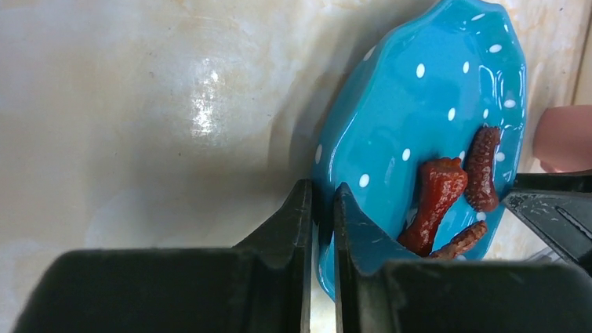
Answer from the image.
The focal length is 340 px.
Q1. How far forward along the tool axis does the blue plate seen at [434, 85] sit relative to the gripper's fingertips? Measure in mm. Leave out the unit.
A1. 65

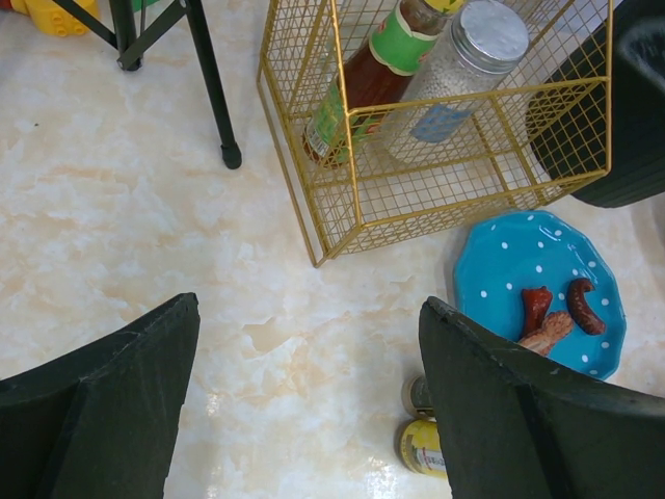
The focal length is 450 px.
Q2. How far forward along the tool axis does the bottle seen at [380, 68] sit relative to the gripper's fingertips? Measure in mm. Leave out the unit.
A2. 215

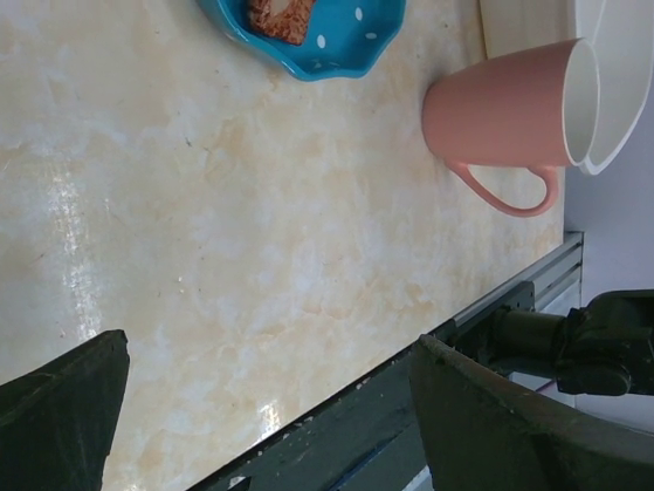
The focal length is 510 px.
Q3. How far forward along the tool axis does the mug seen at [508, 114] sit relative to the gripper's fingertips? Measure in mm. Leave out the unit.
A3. 221

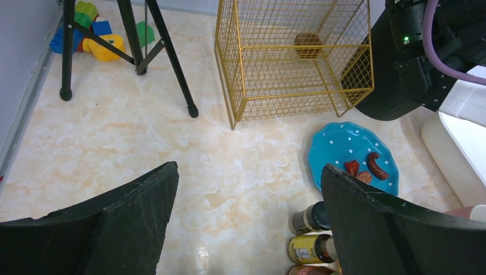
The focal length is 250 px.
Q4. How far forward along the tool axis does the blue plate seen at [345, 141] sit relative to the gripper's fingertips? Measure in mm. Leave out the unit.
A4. 254

